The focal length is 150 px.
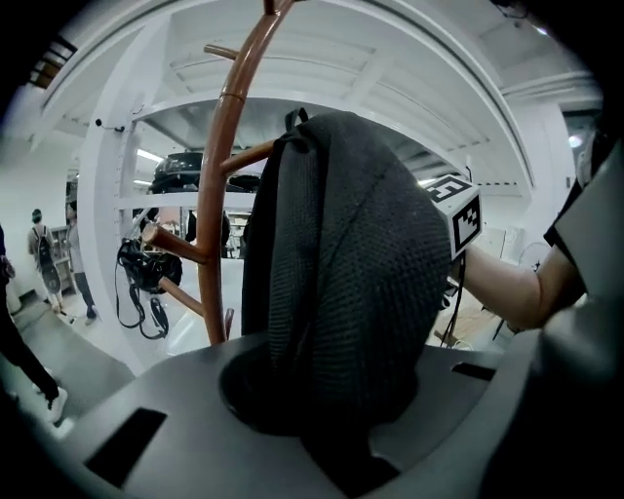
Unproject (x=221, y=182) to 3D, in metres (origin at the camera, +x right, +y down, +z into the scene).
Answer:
(-0.103, -0.078, 0.145)

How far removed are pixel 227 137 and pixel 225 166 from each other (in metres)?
0.036

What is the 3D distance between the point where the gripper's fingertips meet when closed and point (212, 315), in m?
0.180

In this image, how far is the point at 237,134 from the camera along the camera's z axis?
70.1 cm

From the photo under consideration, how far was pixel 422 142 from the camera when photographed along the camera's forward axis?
537 mm

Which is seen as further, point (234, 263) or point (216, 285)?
point (234, 263)

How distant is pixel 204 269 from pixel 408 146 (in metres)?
0.993

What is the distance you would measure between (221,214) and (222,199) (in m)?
0.019

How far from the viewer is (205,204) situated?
14.3cm

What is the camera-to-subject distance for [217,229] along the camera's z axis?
0.160m

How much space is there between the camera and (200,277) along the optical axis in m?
0.170

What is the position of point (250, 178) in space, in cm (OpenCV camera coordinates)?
(-24.8, -28.8, 53.4)

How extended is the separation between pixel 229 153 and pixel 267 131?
807 millimetres

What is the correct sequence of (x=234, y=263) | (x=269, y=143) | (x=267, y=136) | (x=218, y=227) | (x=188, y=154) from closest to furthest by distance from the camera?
(x=269, y=143)
(x=218, y=227)
(x=188, y=154)
(x=267, y=136)
(x=234, y=263)

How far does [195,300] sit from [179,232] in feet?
3.749

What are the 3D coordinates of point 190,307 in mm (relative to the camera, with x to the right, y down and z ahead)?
(-196, 93, 190)

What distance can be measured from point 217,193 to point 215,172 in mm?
24

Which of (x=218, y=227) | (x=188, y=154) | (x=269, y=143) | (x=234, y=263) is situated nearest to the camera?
(x=269, y=143)

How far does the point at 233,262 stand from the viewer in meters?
0.986

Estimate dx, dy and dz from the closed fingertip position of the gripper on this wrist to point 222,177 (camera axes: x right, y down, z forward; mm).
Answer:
(-109, -136, 33)

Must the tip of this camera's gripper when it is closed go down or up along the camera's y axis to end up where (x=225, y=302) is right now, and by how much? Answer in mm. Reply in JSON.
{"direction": "down", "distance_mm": 172}

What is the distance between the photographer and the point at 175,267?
1.817 feet

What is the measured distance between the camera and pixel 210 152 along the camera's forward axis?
5.07 inches

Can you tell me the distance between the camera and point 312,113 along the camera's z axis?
0.503 m

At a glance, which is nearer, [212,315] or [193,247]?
[193,247]

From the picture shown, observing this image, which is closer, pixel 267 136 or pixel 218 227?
pixel 218 227
